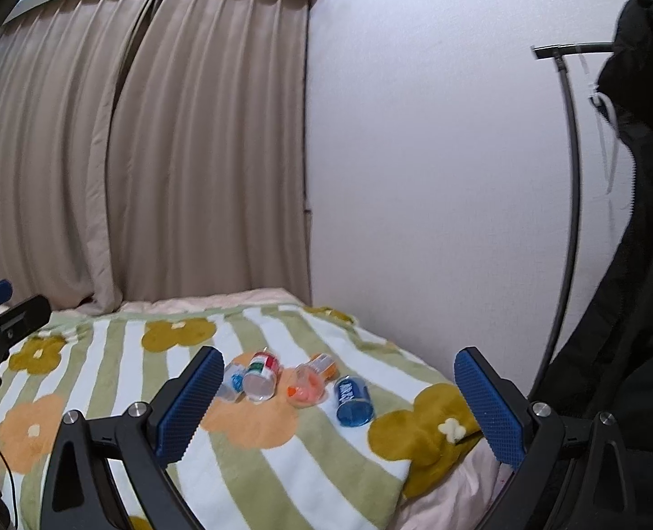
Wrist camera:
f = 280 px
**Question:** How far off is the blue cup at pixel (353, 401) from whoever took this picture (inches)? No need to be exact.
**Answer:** 16

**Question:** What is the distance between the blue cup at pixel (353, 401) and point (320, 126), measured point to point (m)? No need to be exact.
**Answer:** 1.12

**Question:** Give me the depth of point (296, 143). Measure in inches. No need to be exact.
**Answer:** 49

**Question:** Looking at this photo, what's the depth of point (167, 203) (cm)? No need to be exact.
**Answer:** 108

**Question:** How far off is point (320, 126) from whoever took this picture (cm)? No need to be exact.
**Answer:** 114

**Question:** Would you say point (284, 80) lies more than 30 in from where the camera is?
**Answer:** Yes.

